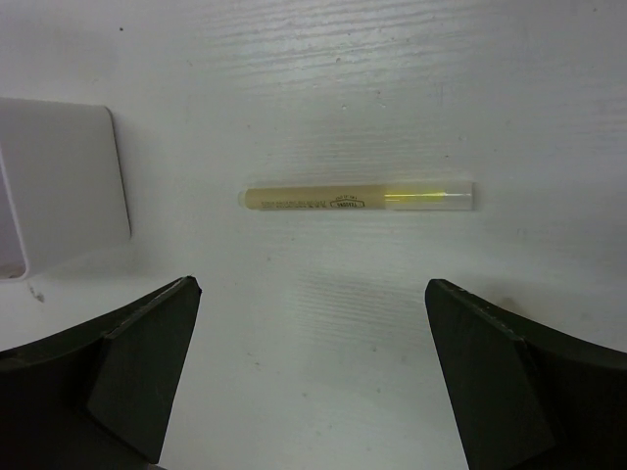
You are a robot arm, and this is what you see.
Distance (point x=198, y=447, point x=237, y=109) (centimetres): 24.9
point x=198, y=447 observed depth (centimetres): 29.1
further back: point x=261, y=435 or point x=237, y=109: point x=261, y=435
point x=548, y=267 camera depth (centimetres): 16.6
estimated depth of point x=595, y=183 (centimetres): 15.2
